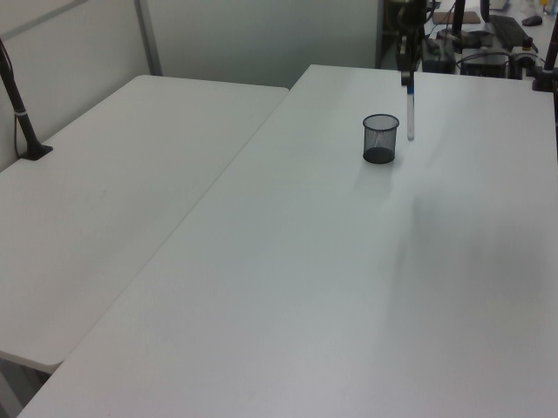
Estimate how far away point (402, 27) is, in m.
1.00
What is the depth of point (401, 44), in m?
1.02
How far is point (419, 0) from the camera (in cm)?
99.1
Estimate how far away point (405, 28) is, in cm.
100.2
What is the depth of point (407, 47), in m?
1.02
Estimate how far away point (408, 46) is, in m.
1.02
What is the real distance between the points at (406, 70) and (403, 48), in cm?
5.2
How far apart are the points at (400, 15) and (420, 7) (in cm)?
3.8
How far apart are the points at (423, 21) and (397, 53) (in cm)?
7.6
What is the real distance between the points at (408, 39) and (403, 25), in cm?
2.8
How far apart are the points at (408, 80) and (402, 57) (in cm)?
8.0
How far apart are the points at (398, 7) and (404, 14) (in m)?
0.02
